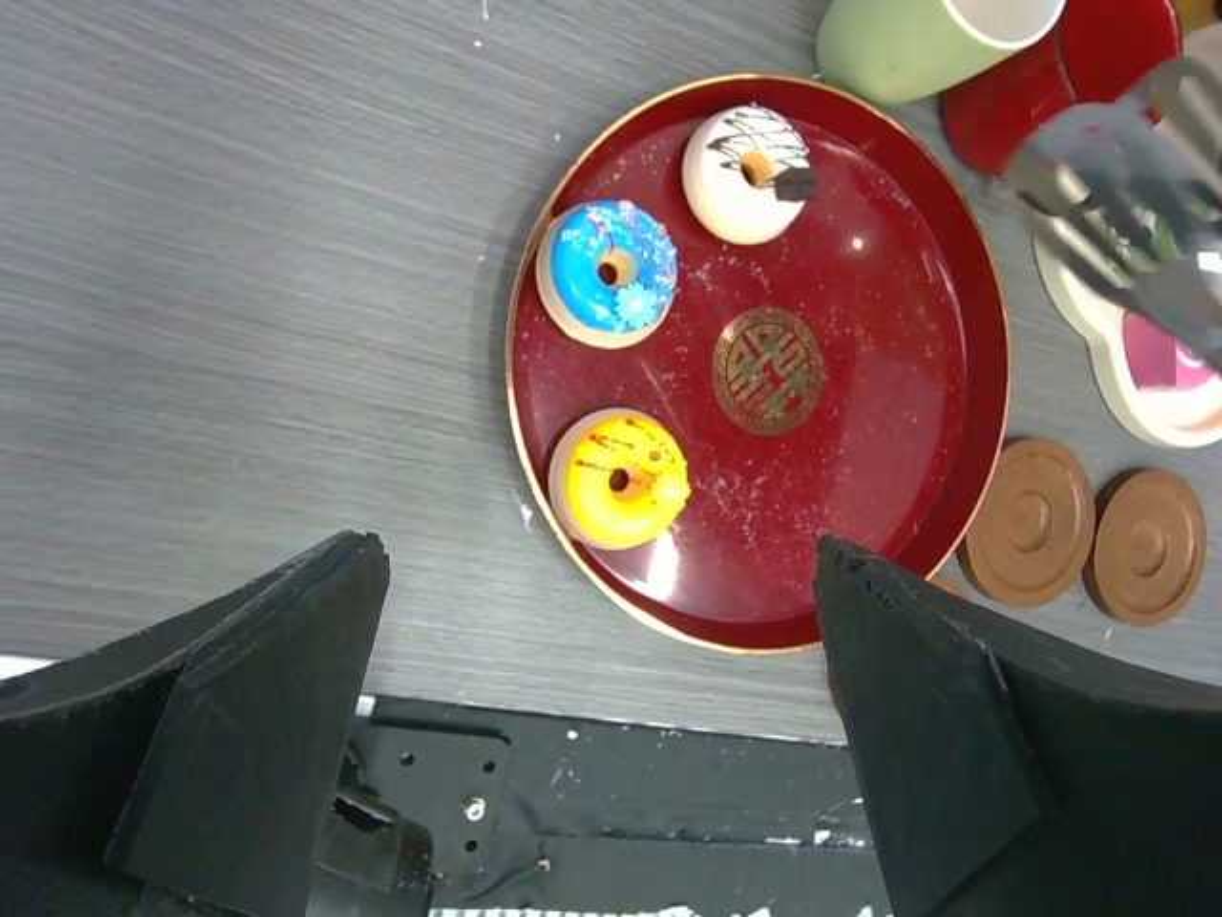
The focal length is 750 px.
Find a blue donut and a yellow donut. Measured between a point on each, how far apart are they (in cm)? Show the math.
Blue donut: pixel (600, 228), depth ~ 34.3 cm
Yellow donut: pixel (617, 476), depth ~ 38.3 cm
Gap across the image ~ 11.5 cm
Depth gap = 38.3 - 34.3 = 4.0 cm
Distance = sqrt(gap across the image**2 + depth gap**2) = sqrt(11.5**2 + 4.0**2) = 12.2 cm
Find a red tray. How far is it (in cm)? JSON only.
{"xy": [875, 297], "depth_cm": 43.3}
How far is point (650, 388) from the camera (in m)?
0.39
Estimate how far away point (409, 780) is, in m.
0.36
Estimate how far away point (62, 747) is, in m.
0.06
